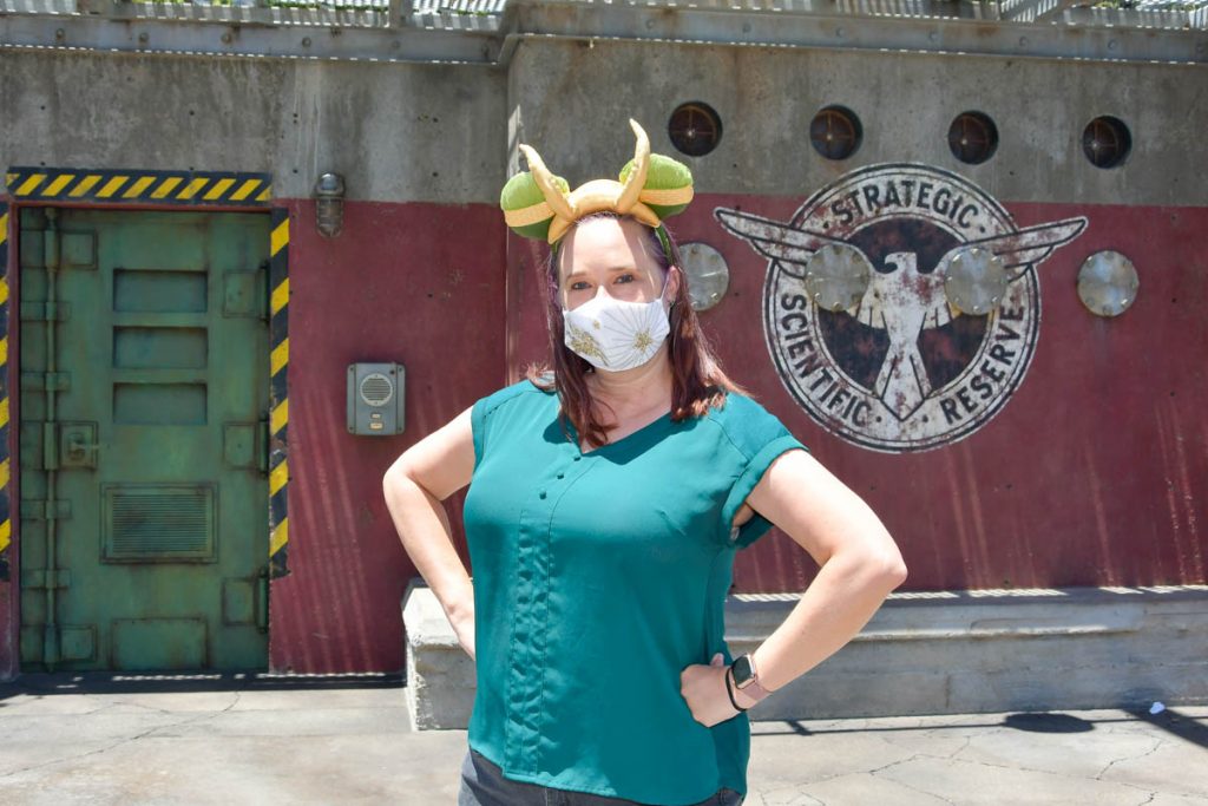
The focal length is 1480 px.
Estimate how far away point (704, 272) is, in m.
7.199
